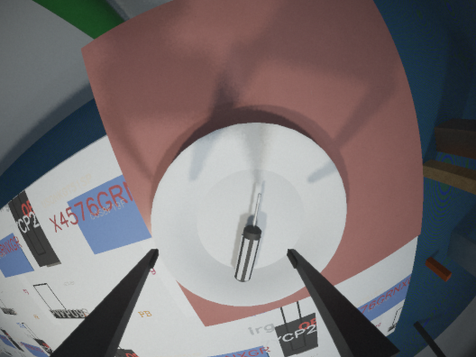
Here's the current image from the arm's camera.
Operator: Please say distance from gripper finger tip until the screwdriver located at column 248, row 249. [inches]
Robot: 2.3 in
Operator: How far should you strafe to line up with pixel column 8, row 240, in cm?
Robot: 39.9 cm left
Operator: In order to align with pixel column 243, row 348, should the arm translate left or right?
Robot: Right
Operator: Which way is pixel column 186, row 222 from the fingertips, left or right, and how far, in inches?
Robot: 1.5 in left
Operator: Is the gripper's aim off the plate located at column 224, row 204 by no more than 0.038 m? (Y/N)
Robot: Y
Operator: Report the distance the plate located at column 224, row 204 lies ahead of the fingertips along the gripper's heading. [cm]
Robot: 6.8 cm
